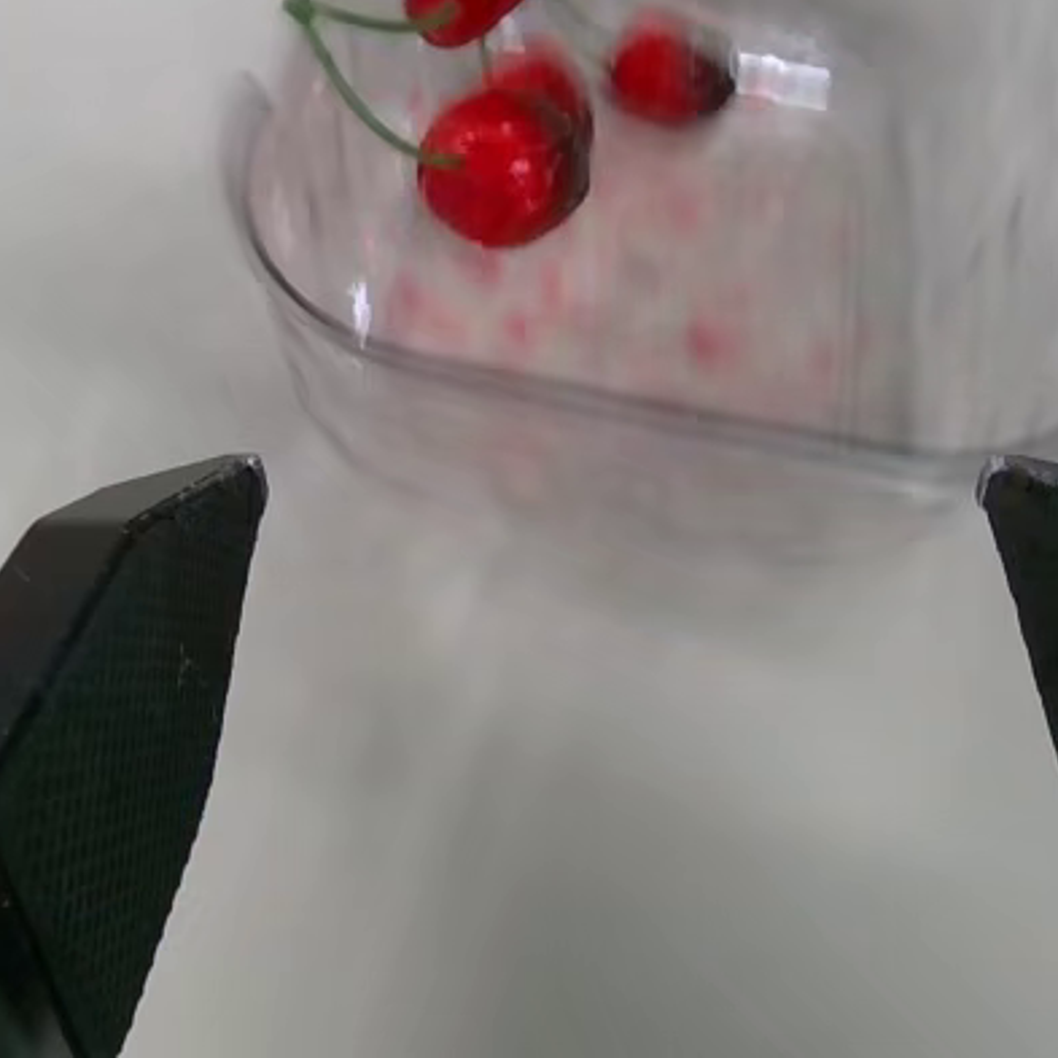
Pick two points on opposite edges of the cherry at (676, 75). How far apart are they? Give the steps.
Physical span ≈ 3.2 cm
Edges: (614, 50), (731, 97)
Span in pixels = √((731 − 614)² + (97 − 50)²) = 126 px
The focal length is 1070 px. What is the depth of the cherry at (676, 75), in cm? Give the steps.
Depth = focal length × physical span / span in pixels = 1070 × 3.2 / 126 = 27.2 cm
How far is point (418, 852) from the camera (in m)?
0.19
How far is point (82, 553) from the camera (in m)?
0.07
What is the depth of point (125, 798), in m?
0.07
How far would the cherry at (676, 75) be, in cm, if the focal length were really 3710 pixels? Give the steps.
Depth = focal length × physical span / span in pixels = 3710 × 3.2 / 126 = 94.2 cm
